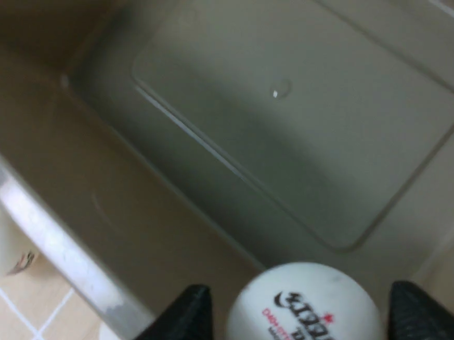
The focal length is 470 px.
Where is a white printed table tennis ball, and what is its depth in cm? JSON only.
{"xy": [304, 323], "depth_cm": 9.8}
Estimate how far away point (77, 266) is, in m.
0.170
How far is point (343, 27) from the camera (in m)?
0.255
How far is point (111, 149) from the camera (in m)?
0.266
